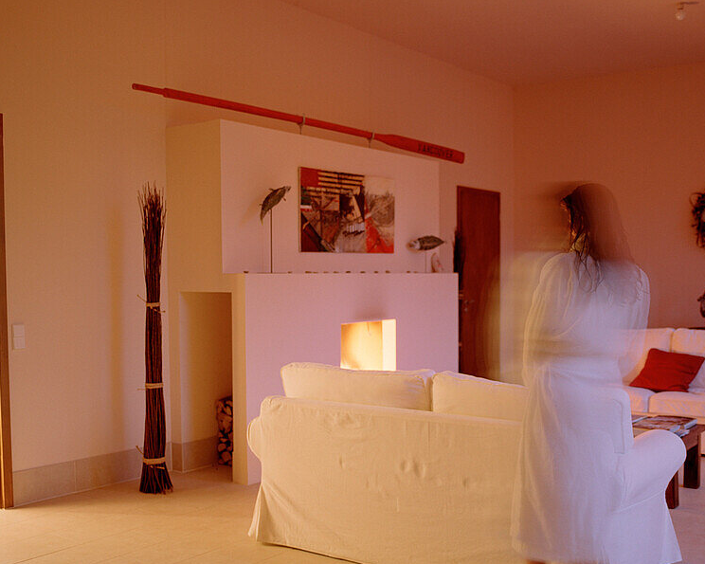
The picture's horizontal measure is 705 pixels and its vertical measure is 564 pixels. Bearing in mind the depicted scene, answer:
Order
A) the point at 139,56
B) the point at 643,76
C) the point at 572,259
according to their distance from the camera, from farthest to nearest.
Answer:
1. the point at 643,76
2. the point at 139,56
3. the point at 572,259

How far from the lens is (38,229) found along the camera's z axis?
4.90m

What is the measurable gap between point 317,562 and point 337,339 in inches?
95.1

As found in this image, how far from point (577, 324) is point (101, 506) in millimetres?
3143

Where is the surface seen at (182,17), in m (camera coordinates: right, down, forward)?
(-1.17, -1.82, 5.76)

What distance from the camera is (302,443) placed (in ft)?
12.7

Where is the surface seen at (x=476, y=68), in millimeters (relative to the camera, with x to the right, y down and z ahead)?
(1295, -2232, 8796)

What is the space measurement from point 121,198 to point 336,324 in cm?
175

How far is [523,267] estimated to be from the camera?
133 inches

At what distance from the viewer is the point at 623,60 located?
27.7 ft

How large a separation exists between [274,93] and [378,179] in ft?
3.56

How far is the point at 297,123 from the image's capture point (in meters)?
6.61

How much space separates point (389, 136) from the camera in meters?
7.45

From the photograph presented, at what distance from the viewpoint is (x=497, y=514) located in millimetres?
3303

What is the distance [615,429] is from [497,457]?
1.59 ft

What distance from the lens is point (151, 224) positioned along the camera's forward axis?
519 cm

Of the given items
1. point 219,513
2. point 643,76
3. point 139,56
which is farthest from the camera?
point 643,76

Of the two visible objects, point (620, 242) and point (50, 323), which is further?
point (50, 323)

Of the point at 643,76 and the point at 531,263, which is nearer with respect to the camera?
the point at 531,263

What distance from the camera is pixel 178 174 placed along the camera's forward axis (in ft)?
18.5

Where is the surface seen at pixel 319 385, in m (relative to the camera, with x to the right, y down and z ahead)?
(-0.16, 0.50, 4.00)

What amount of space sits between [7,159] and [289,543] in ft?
8.86
